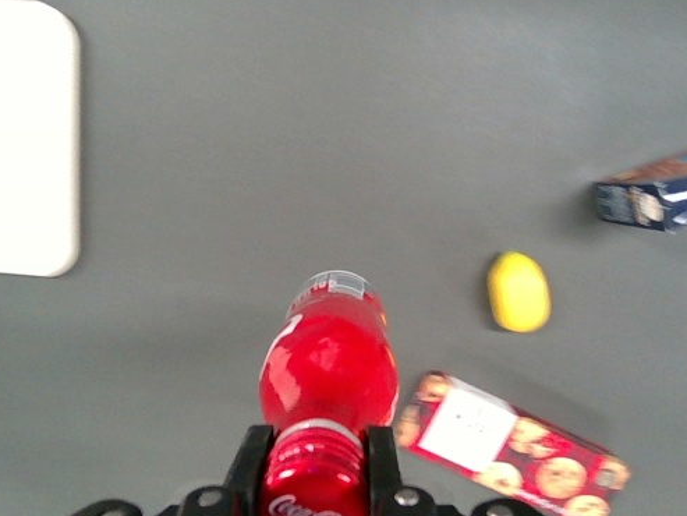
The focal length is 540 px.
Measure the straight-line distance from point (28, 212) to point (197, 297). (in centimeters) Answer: 18.9 cm
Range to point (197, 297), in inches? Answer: 22.4 in
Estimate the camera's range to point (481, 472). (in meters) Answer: 0.561 m
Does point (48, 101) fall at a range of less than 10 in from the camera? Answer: no
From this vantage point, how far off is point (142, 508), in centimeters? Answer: 60.2 cm
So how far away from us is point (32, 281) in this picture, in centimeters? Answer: 56.1 cm
